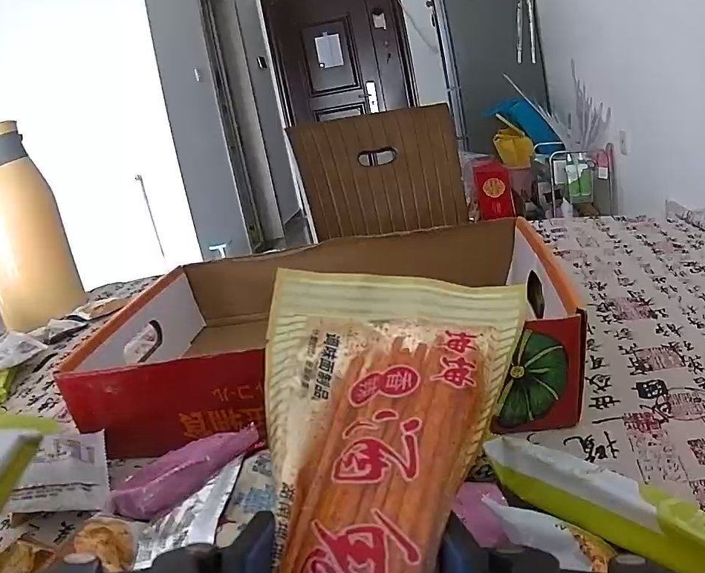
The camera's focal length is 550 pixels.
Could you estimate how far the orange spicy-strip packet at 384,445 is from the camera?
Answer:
14.0 cm
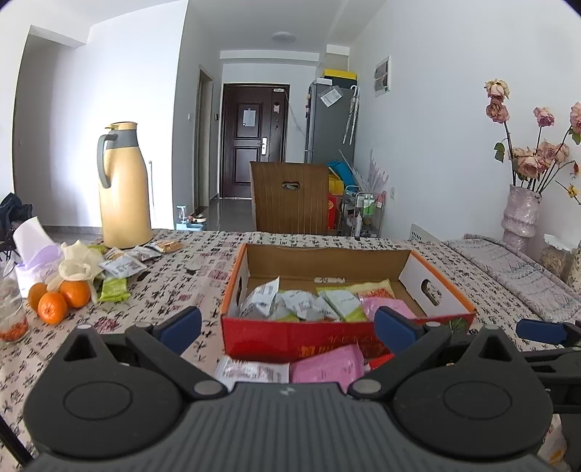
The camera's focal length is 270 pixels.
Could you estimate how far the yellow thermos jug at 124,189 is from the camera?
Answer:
54.2 cm
